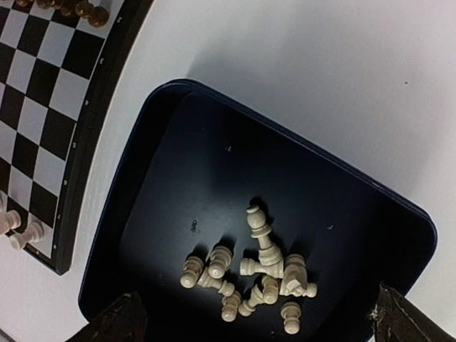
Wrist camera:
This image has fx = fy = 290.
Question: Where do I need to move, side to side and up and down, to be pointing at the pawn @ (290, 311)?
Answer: right by 26 mm / down by 105 mm

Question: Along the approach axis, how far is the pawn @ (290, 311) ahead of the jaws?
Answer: 71 mm

